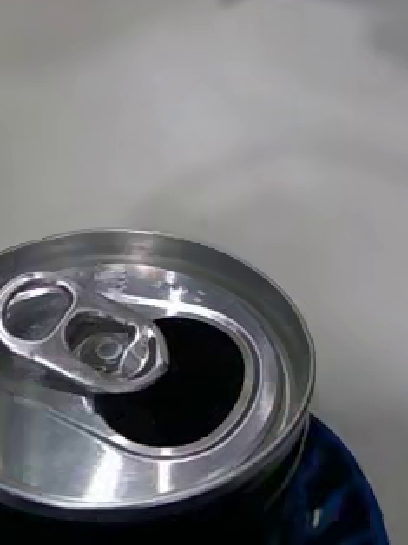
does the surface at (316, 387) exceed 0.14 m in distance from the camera Yep.
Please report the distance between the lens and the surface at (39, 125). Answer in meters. Looks like 0.302 m.
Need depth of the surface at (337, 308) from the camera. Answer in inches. 9.5 in.
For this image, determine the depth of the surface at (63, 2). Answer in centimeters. I'd estimate 39.2 cm.
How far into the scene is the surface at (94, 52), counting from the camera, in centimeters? Looks like 35.1 cm.
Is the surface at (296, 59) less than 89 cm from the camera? Yep.
